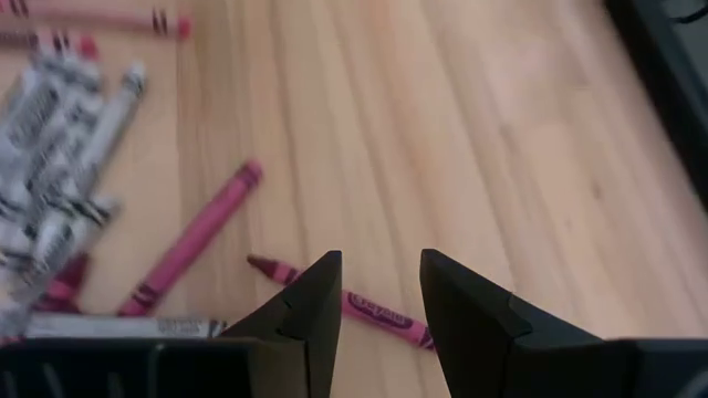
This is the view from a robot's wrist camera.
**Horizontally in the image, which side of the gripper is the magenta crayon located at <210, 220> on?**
left

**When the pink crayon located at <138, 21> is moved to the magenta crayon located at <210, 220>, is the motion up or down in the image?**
down

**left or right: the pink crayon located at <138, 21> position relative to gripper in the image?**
left

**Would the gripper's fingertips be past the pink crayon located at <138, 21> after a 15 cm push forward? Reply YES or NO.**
YES

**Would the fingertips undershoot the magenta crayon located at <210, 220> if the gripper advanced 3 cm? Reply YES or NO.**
YES

